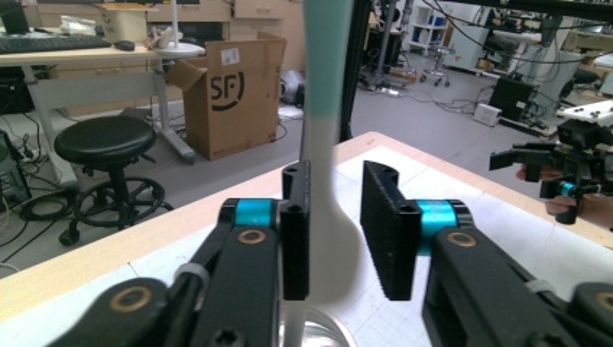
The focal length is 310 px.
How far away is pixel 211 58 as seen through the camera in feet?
5.189

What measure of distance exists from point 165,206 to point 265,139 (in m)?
0.889

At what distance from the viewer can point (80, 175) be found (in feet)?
5.025

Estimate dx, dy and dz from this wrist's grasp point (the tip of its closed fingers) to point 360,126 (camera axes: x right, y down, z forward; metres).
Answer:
(0.428, -0.391, 2.443)

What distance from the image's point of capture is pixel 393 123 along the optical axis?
270.5 centimetres

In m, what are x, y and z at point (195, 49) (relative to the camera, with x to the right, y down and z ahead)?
(-0.526, -0.587, 1.482)

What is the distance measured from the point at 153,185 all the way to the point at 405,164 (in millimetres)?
1172

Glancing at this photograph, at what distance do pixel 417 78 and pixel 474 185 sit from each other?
362.4 centimetres

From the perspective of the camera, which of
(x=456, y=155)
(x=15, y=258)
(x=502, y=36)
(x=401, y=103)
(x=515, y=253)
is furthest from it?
(x=502, y=36)

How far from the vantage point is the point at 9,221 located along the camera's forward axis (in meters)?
1.298

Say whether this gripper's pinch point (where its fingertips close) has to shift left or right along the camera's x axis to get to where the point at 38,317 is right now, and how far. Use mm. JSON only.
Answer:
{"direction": "left", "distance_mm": 291}

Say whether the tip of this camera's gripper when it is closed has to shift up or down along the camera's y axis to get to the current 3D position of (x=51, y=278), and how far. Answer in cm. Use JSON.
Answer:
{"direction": "down", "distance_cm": 11.9}

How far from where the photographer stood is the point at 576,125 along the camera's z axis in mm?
422

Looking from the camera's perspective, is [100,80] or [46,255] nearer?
[46,255]

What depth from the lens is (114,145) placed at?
1058 mm

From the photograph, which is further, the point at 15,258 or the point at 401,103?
the point at 401,103

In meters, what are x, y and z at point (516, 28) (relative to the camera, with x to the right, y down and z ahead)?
(2.794, -1.936, 4.140)

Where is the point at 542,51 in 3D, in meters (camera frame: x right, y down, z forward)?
(2.162, -1.121, 2.851)

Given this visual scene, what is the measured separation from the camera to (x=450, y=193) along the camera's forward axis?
64.1cm

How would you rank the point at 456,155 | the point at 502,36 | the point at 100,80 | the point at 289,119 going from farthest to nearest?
1. the point at 502,36
2. the point at 289,119
3. the point at 456,155
4. the point at 100,80

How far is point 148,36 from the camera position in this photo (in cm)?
149.8

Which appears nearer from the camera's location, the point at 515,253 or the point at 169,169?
the point at 515,253

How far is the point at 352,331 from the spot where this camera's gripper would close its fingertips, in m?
0.301

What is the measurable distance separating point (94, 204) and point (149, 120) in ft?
3.117

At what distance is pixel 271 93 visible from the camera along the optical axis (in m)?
1.985

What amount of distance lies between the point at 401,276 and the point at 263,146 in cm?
207.1

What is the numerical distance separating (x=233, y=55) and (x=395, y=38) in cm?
286.8
